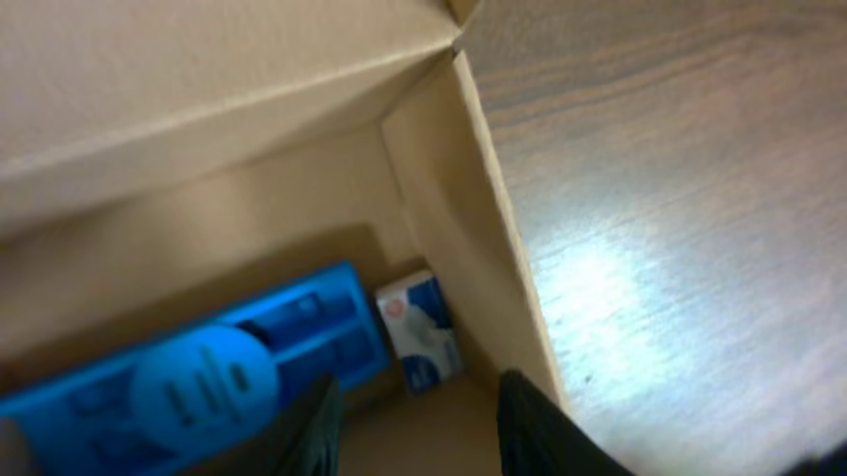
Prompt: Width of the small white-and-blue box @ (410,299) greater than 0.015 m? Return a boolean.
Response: True

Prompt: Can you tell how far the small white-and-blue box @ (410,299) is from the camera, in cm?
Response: Maybe 20.2 cm.

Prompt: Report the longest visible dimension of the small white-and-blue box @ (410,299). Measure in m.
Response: 0.054 m or so.

